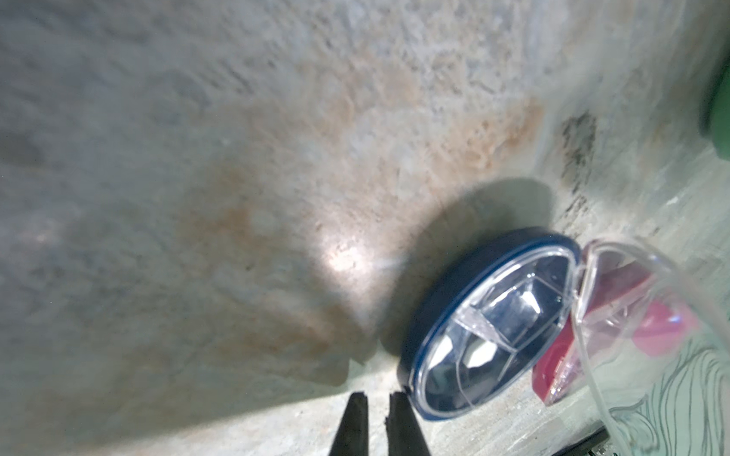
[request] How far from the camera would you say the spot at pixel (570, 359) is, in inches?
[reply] 5.5
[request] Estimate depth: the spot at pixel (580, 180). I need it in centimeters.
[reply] 10.3
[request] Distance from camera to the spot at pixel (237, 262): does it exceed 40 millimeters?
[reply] Yes.
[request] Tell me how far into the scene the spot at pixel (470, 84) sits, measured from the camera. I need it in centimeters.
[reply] 6.6
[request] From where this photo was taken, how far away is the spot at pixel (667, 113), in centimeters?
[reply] 10.7
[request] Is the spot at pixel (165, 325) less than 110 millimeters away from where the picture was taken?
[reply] Yes.
